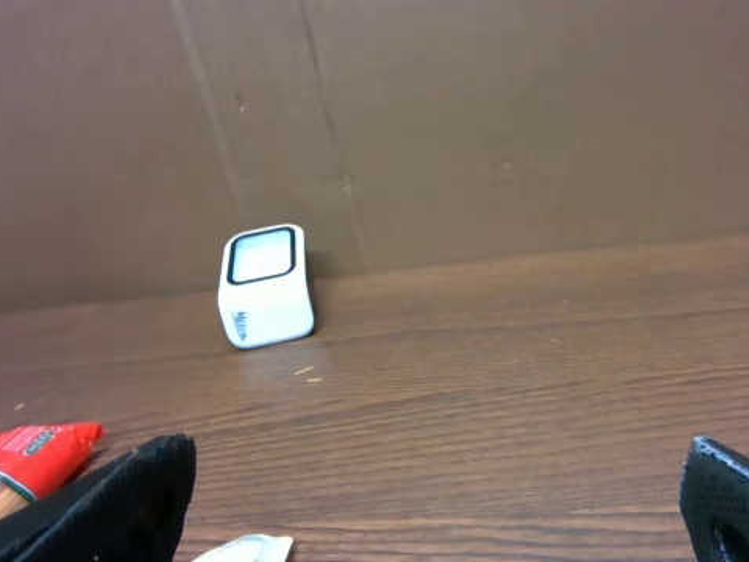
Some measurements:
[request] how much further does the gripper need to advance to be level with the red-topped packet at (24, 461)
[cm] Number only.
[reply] 19.7
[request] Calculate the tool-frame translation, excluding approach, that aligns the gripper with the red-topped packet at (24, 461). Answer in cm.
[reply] left by 29.3; down by 19.5
